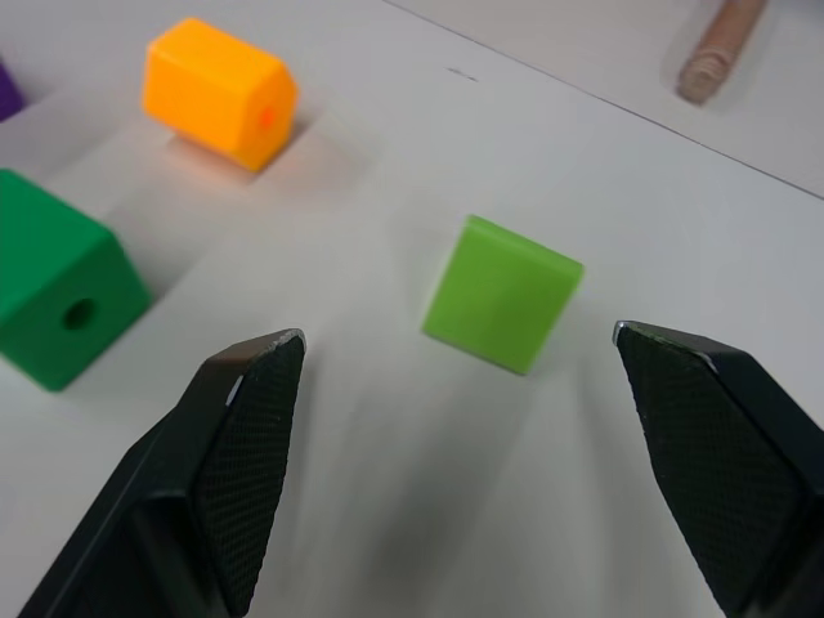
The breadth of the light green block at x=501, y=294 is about 27 millimeters.
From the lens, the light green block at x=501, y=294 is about 111 millimeters away.
